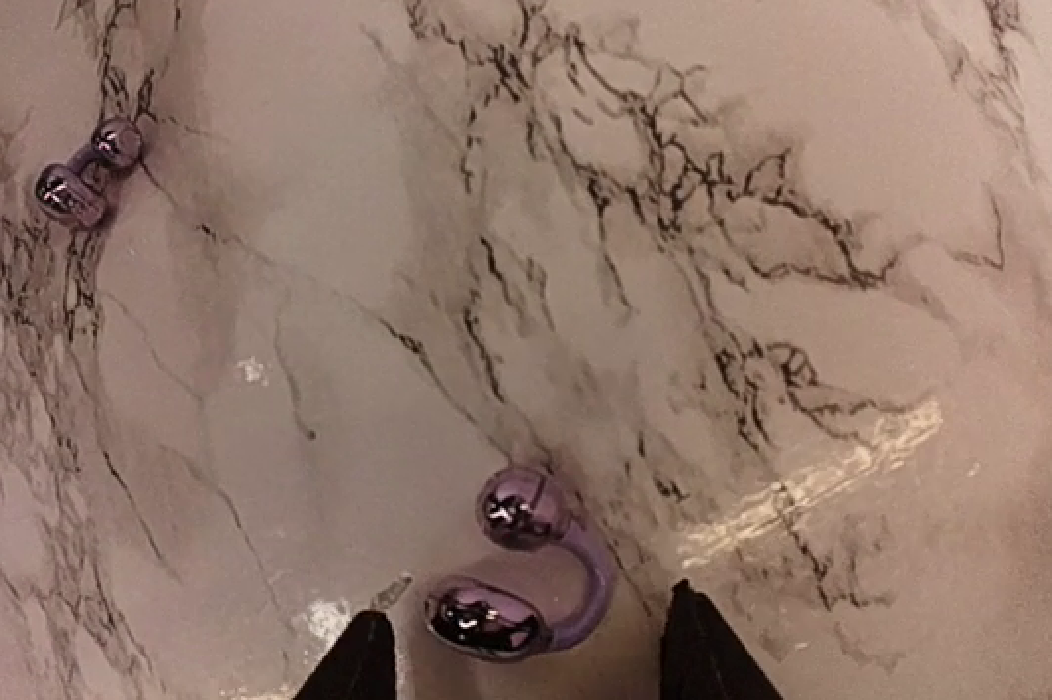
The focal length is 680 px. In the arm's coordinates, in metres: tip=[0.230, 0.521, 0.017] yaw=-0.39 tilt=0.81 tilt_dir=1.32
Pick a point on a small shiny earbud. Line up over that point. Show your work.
Small shiny earbud: pixel (66, 190)
Spot straight below the gripper: (517, 641)
Error right in the picture ≈ -0.098 m
Error up in the picture ≈ 0.083 m
Picture right, in the arm's axes = (cos(yaw), sin(yaw)) = (cos(-0.39), sin(-0.39)) = (0.925, -0.380)
Picture up, in the arm's axes = (-sin(yaw), cos(yaw)) = (0.380, 0.925)
Move = error right × picture right + error up × picture up = -0.098 × (0.925, -0.380) + 0.083 × (0.380, 0.925) = (-0.059, 0.114) m
New position = tip + move = (0.230, 0.521) + (-0.059, 0.114) = (0.171, 0.635) m
Distance to move = √((-0.059)² + 0.114²) = 0.128 m
Lined up before moving (within 0.02 m)? 0.128 ≥ 0.02, so no
